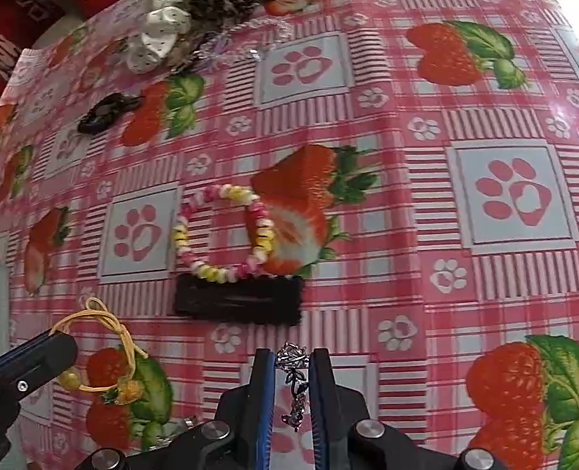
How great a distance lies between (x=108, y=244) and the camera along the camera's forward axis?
0.845 feet

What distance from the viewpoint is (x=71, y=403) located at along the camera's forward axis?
22.1 centimetres

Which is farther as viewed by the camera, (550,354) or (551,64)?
(551,64)

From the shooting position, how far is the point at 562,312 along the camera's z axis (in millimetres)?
149

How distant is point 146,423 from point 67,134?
32.0 centimetres

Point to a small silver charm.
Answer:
[293, 387]

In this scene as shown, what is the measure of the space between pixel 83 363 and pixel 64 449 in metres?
0.081

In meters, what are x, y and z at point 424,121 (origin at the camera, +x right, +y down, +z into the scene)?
(0.086, -0.074, 0.210)

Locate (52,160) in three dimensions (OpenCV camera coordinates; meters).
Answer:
(-0.265, -0.090, 0.333)

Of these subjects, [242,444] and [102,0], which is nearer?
[242,444]

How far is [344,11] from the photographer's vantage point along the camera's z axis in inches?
10.55

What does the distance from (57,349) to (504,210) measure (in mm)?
251

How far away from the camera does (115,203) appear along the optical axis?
0.883 ft

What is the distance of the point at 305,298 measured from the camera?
19.5 centimetres

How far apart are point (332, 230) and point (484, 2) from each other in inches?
10.15

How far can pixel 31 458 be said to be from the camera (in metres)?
0.217

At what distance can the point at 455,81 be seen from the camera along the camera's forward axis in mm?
215

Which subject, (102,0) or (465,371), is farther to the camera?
(102,0)

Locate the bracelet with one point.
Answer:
(101, 351)
